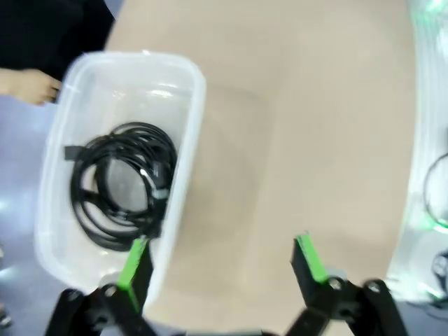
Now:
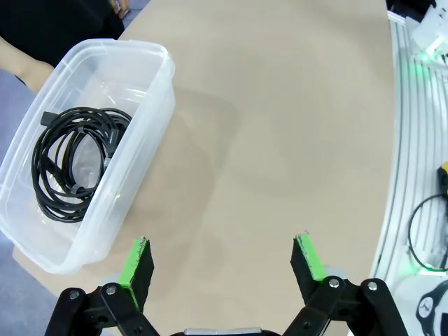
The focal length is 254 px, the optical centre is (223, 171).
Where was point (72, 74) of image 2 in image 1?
[81, 95]
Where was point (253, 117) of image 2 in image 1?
[286, 110]
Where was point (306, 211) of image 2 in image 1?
[344, 199]
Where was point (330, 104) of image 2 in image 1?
[357, 87]
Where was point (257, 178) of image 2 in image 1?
[298, 174]
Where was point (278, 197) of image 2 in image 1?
[319, 189]
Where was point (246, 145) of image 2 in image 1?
[283, 141]
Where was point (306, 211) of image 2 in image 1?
[343, 198]
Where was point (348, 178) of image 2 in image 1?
[378, 162]
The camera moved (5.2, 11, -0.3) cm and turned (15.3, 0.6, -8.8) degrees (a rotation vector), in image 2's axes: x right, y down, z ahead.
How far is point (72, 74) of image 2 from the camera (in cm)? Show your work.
In image 1: (81, 95)
Lens distortion: too large to triangulate
Estimated depth ≈ 36.2 cm
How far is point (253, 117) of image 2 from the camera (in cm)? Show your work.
In image 1: (286, 110)
Lens distortion: small
Corrected for the turn = (286, 110) rotated by (-15.3, -0.6, 8.8) degrees = (285, 189)
Shift in y = 189 - 117 = 72 px
Pixels from centre = 189 - 171 = 18 px
Depth = (focal length × move down - pixels from centre × move ahead) / shift = (254 × 11 - 18 × (-0.3)) / 72 = (2794 - (-5.4)) / 72 = 2799.4 / 72 = 38.9 cm
